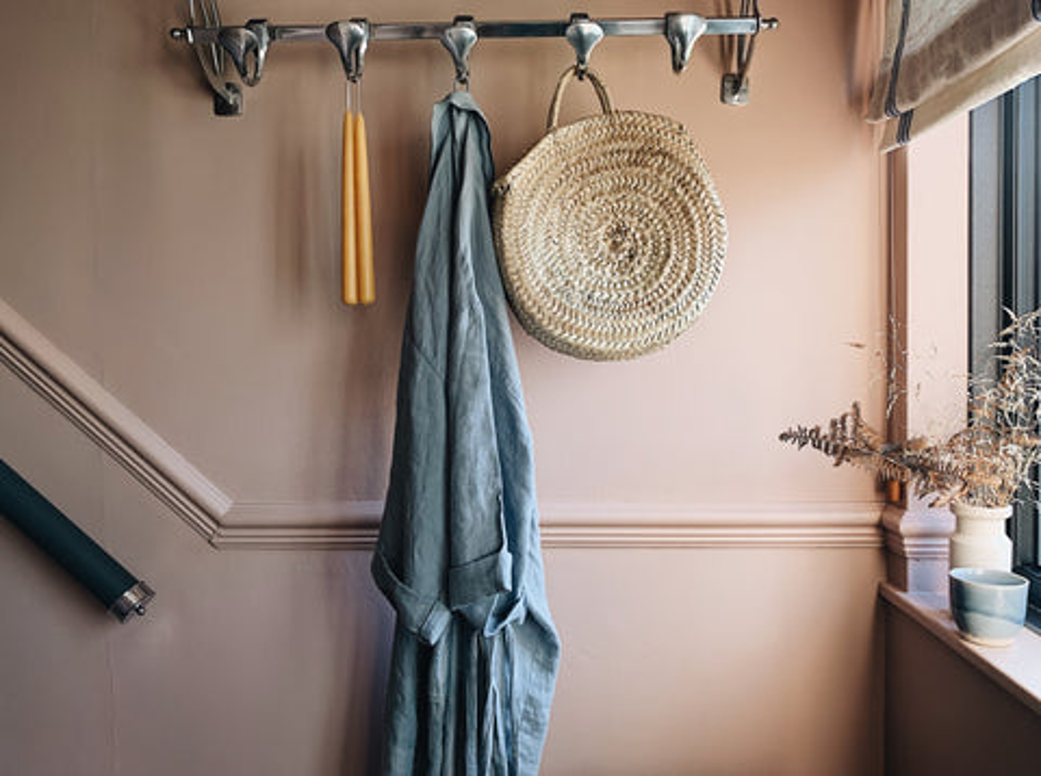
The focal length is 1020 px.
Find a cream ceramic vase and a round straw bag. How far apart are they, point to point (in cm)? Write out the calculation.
Cream ceramic vase: at (981, 538), depth ~ 136.2 cm
Round straw bag: at (608, 233), depth ~ 146.1 cm
Offset across the image ~ 64.8 cm
Depth offset = 146.1 - 136.2 = 9.9 cm
Straight-line distance = sqrt(offset across the image**2 + depth offset**2) = sqrt(64.8**2 + 9.9**2) = 65.6 cm
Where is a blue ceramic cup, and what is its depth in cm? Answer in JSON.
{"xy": [987, 605], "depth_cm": 129.9}
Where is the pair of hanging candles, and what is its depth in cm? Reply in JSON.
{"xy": [356, 207], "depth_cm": 148.9}
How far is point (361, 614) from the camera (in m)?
1.633
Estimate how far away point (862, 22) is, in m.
1.556
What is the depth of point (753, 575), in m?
1.598
